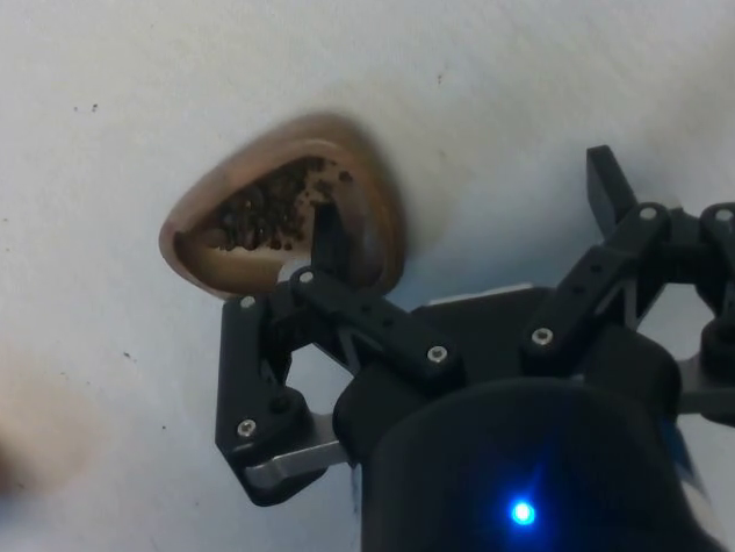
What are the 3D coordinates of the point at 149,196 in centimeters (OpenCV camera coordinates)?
(-8.8, -3.2, 28.6)

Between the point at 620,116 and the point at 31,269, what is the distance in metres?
0.25

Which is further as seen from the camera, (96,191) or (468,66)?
(96,191)

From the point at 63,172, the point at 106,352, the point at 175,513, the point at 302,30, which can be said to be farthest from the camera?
the point at 175,513

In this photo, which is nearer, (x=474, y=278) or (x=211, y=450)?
(x=474, y=278)

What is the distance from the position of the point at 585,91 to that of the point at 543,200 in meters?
0.04

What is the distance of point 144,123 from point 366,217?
0.298ft

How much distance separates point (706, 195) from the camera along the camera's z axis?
10.79 inches

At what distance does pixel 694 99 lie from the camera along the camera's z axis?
0.25 m

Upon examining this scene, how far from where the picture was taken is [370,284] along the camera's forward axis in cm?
29.6

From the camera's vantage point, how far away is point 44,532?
0.42 metres

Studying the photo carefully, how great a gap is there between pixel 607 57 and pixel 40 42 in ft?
0.65

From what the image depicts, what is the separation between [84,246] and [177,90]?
0.09 m

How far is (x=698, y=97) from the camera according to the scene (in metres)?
0.25

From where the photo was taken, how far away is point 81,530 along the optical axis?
16.49 inches

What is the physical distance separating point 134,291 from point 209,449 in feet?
0.34

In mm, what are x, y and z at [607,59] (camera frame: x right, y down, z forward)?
(83, -74, 246)

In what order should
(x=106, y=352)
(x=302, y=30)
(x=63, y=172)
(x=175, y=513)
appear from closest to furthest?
(x=302, y=30)
(x=63, y=172)
(x=106, y=352)
(x=175, y=513)

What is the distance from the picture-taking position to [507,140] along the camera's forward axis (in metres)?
0.27

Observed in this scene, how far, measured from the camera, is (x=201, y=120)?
0.27m

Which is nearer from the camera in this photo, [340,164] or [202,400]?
[340,164]

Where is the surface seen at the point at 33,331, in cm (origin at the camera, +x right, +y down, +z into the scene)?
(-15.5, 2.6, 33.1)

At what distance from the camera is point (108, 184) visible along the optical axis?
0.930 ft
